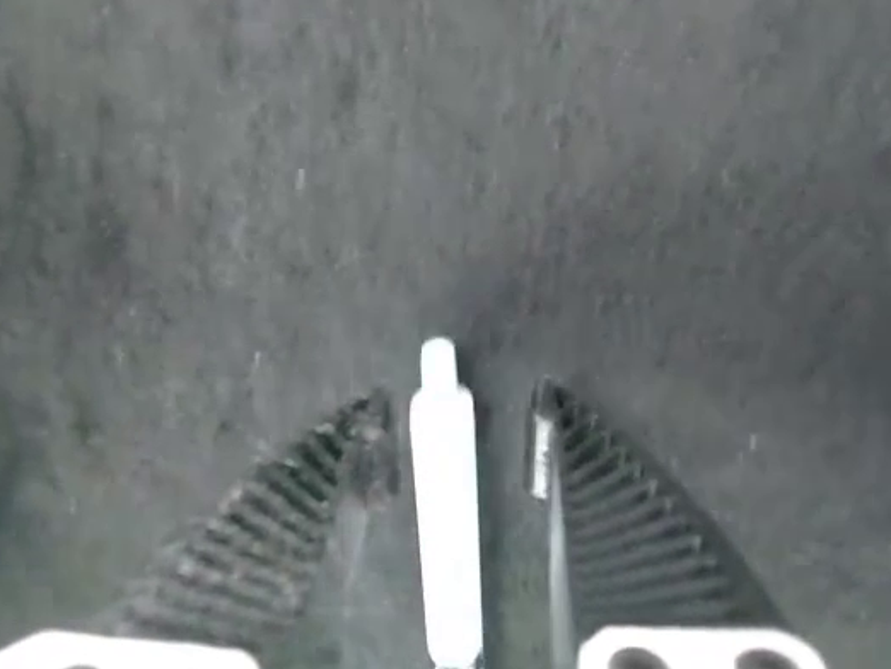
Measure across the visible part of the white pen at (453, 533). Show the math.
True size ≈ 1.0 cm
Edges: (419, 535), (478, 532)
Size in pixels = sqrt((478 - 419)^2 + (535 - 532)^2) = 59 px
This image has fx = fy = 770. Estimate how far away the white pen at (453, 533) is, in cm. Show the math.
Depth = focal length * true size / size in pixels = 770 * 1.0 / 59 = 13.1 cm
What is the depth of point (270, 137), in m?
0.12
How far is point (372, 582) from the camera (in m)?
0.15
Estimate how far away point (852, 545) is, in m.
0.14
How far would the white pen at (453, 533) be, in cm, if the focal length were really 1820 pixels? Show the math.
Depth = focal length * true size / size in pixels = 1820 * 1.0 / 59 = 30.8 cm
